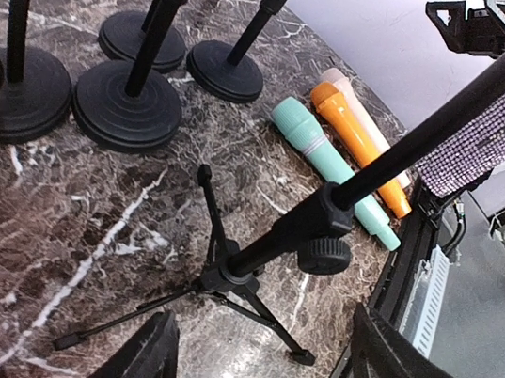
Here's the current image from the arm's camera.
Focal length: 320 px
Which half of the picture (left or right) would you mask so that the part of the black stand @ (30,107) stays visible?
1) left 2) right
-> 2) right
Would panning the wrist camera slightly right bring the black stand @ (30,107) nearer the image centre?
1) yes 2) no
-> 2) no
